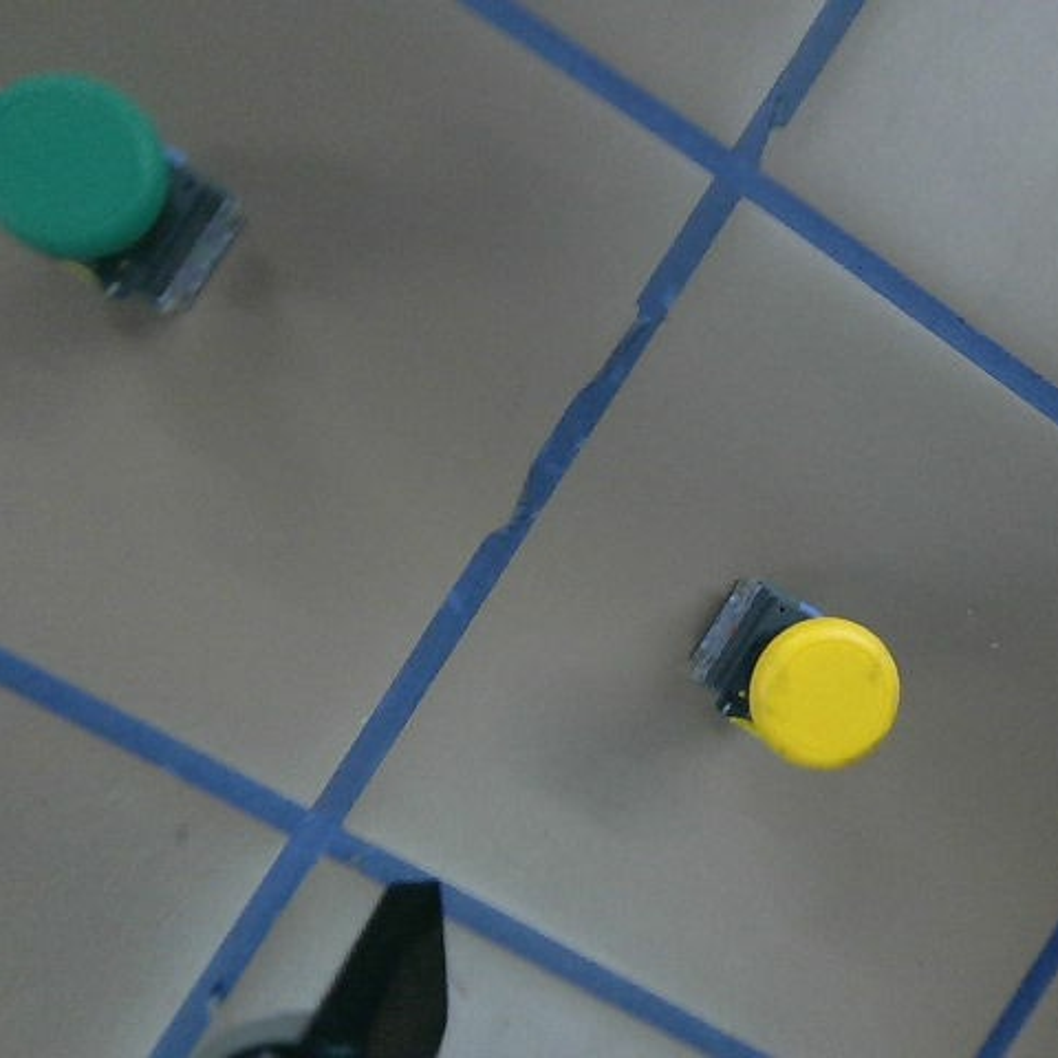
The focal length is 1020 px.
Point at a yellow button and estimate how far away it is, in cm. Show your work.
Pixel: (827, 688)
Opposite edges: (771, 747), (879, 639)
Span in pixels = sqrt((879 - 771)^2 + (747 - 639)^2) = 153 px
Physical span: about 3.9 cm
Distance from the camera = focal length * physical span / span in pixels = 1020 * 3.9 / 153 = 26.0 cm
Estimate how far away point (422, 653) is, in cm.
30.6
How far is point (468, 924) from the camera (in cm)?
31.6
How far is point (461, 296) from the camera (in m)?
0.301
